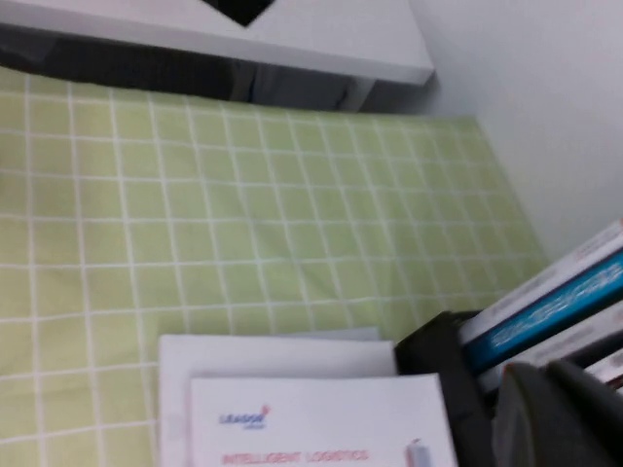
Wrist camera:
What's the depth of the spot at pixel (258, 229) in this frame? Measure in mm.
about 588 millimetres

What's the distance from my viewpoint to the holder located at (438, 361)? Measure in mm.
about 526 millimetres

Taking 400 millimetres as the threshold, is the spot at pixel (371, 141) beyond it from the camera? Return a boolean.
true

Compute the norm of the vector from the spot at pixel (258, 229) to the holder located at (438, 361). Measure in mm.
about 213 millimetres

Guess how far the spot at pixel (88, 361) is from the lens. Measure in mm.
about 466 millimetres

